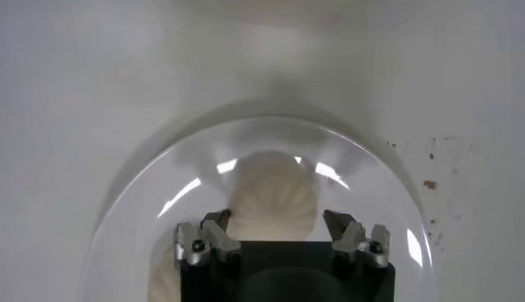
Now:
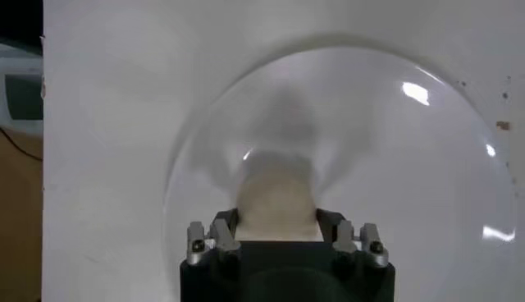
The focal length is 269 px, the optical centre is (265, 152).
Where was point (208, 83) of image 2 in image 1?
[135, 145]
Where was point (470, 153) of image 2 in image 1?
[396, 215]
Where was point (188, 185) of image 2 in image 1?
[108, 256]
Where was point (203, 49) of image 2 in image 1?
[130, 110]
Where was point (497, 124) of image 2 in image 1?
[424, 183]
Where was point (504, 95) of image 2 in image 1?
[431, 156]
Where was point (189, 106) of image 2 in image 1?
[114, 169]
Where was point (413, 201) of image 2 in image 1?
hidden
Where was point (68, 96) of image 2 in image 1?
out of view
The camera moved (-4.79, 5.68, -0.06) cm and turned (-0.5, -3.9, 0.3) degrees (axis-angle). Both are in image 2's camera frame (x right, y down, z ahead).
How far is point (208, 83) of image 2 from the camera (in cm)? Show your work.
Same point in image 1: (135, 145)
Lens distortion: small
Without the rotation = (135, 145) rotated by (0.5, 3.9, -0.3) degrees = (157, 144)
Parallax in y = 144 − 83 = 61 px
Pixels from centre = 144 − 152 = -8 px
Depth = (focal length × move down − pixels from centre × move ahead) / parallax = (269 × 5.68 − (-8) × (-0.06)) / 61 = (1527.92 − 0.48) / 61 = 1527.44 / 61 = 25.0 cm
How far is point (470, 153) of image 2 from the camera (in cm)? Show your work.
Same point in image 1: (396, 215)
Lens distortion: small
Without the rotation = (396, 215) rotated by (0.5, 3.9, -0.3) degrees = (420, 214)
Parallax in y = 214 − 153 = 61 px
Pixels from centre = 214 − 152 = 62 px
Depth = (focal length × move down − pixels from centre × move ahead) / parallax = (269 × 5.68 − 62 × (-0.06)) / 61 = (1527.92 − (-3.72)) / 61 = 1531.64 / 61 = 25.1 cm
